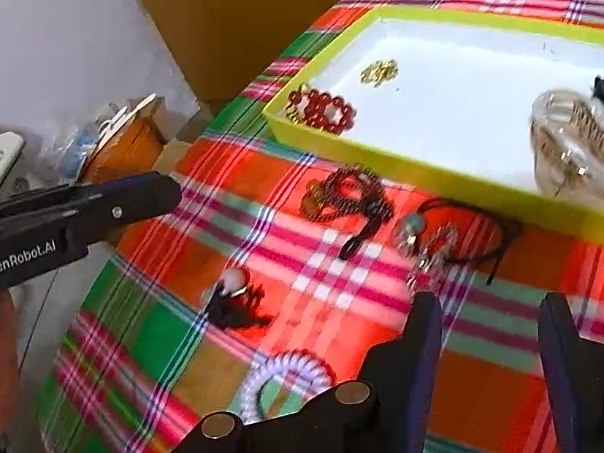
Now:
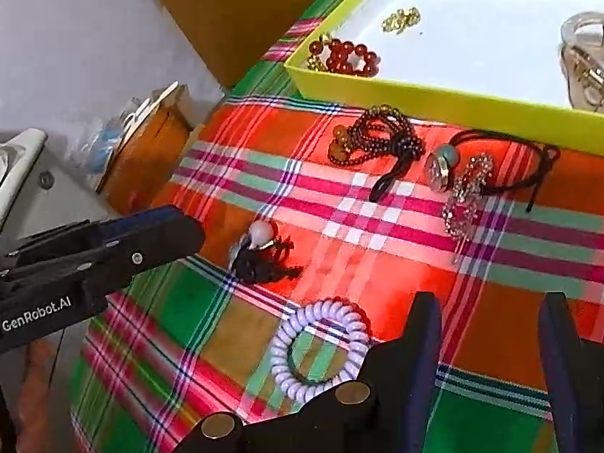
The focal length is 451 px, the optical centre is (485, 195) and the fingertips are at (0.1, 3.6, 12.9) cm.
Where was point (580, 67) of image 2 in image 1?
[547, 147]
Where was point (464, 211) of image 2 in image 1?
[427, 279]
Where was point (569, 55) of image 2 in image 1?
[538, 135]
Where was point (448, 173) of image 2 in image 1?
[415, 240]
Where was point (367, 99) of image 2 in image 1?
[341, 156]
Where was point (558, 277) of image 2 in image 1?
[512, 349]
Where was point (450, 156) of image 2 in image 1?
[418, 224]
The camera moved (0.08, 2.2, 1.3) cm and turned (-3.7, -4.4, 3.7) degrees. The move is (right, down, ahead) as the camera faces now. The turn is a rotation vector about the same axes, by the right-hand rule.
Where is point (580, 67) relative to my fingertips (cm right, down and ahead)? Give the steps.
Match in image 1: (547, 147)
Lens distortion: too large to triangulate
Depth by eye ≈ 22.2 cm
Right of the camera ≈ 4.9 cm
Down from the camera ≈ -6.6 cm
Offset = (right, down, depth) - fingertips = (4.9, -6.6, 22.2) - (0.1, 3.6, 12.9) = (4.8, -10.2, 9.3) cm
Between the fingers? no
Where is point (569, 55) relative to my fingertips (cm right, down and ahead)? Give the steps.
Match in image 1: (538, 135)
Lens distortion: too large to triangulate
Depth by eye ≈ 23.3 cm
Right of the camera ≈ 4.5 cm
Down from the camera ≈ -7.5 cm
Offset = (right, down, depth) - fingertips = (4.5, -7.5, 23.3) - (0.1, 3.6, 12.9) = (4.4, -11.1, 10.4) cm
Between the fingers? no
